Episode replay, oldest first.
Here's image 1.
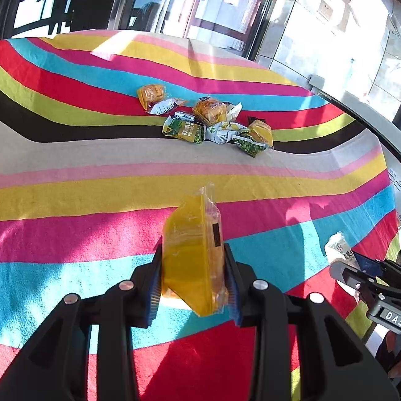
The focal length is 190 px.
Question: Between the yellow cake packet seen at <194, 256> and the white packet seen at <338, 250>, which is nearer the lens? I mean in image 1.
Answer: the yellow cake packet

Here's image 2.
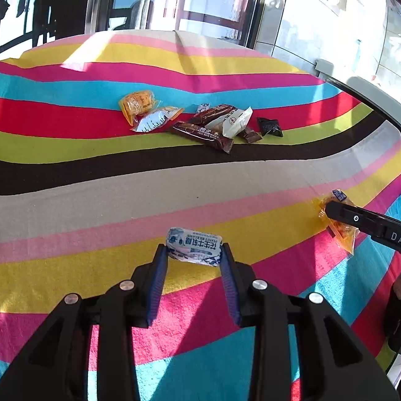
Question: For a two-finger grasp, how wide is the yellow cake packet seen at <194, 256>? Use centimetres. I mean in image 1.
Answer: 3.4 cm

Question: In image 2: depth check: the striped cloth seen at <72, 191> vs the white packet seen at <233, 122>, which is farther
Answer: the white packet

